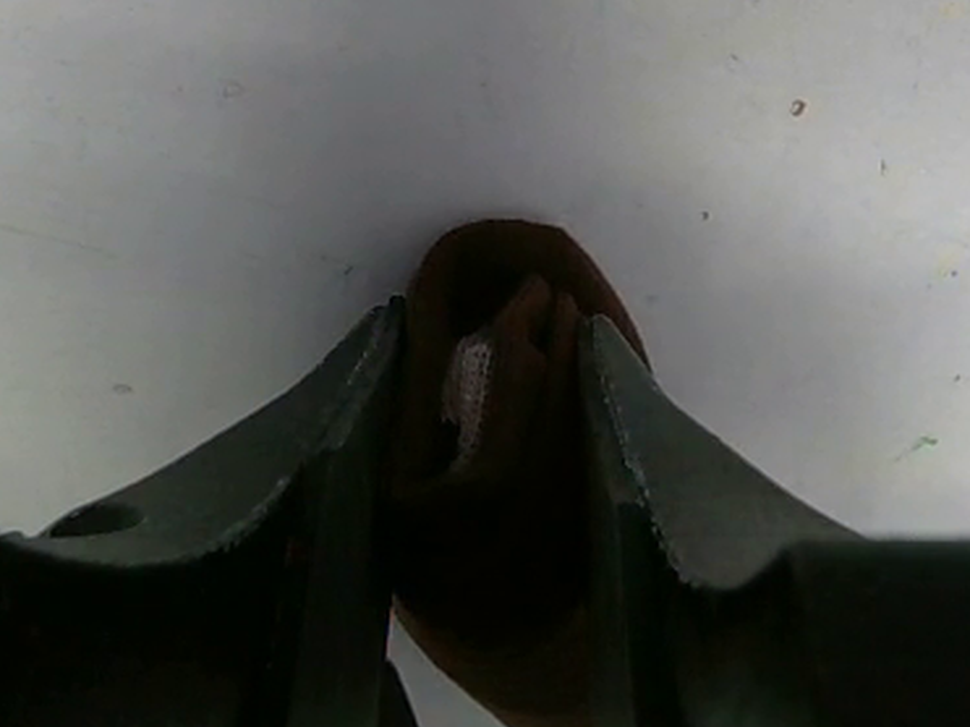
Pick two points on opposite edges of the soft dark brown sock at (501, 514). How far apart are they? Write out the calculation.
Real size ≈ 7.2 cm
Endpoints: (478, 700), (537, 225)
Size in the image = √((537 - 478)² + (700 - 225)²) = 479 px
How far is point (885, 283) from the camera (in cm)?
19.6
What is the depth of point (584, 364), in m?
0.126
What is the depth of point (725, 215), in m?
0.172
